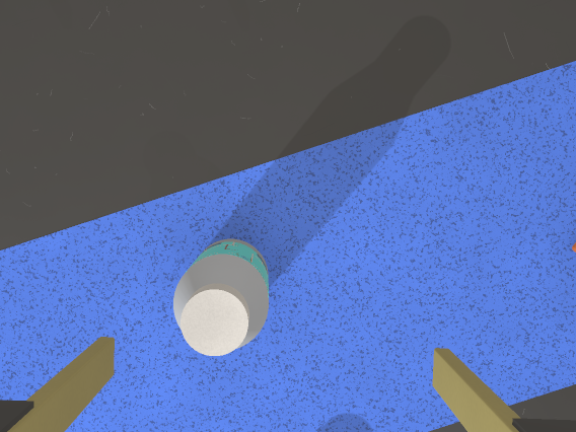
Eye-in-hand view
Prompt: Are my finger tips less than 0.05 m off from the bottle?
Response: No.

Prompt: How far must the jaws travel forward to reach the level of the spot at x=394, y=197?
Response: 0.192 m.

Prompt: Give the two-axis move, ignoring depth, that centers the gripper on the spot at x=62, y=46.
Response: 0.134 m to the left / 0.137 m up.

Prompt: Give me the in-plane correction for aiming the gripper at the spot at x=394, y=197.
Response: 0.076 m to the right / 0.042 m up.

